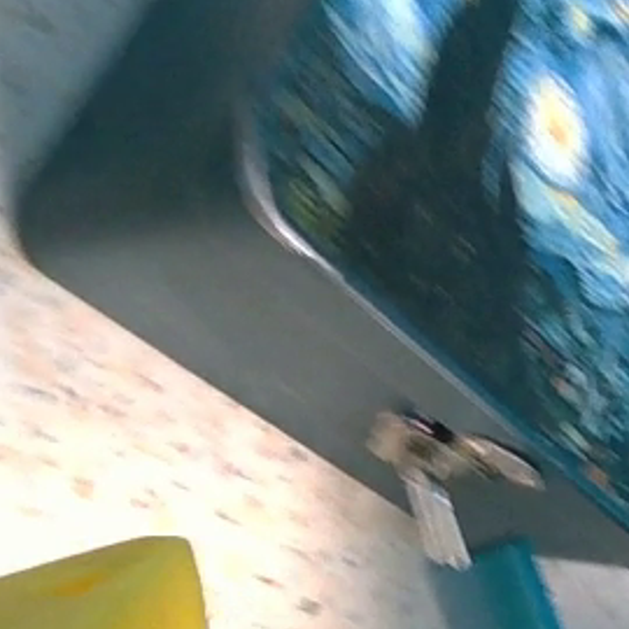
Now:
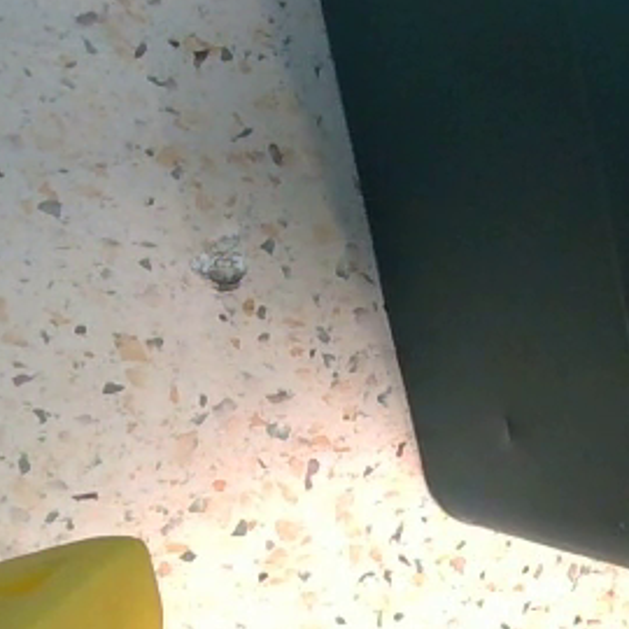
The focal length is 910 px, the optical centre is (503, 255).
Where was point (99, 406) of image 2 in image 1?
out of view
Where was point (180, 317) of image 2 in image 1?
out of view
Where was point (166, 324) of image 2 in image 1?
out of view
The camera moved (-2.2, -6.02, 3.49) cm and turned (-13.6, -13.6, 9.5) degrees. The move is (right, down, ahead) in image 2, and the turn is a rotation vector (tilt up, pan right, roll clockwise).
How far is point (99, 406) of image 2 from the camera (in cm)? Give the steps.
In image 1: out of view, so can't triangulate
Depth by eye ≈ 12.7 cm
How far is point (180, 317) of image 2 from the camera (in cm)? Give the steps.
In image 1: out of view, so can't triangulate
Depth by eye ≈ 13.5 cm
